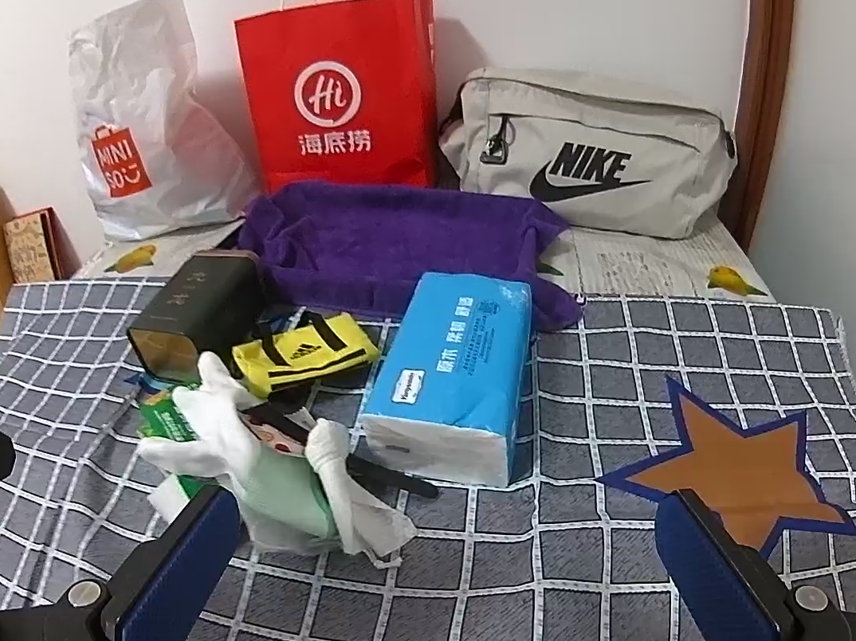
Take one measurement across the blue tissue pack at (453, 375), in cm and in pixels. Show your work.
Physical size ≈ 8.9 cm
Edge pixels: (381, 365), (520, 386)
Size in pixels = sqrt((520 - 381)^2 + (386 - 365)^2) = 141 px
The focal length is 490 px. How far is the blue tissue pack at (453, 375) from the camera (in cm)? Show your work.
Depth = focal length * physical size / size in pixels = 490 * 8.9 / 141 = 30.9 cm
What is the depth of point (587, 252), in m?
0.522
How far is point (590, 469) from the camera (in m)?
0.306
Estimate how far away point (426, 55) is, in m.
0.527
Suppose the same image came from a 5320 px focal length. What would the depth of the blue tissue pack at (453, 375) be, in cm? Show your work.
Depth = focal length * physical size / size in pixels = 5320 * 8.9 / 141 = 335.8 cm
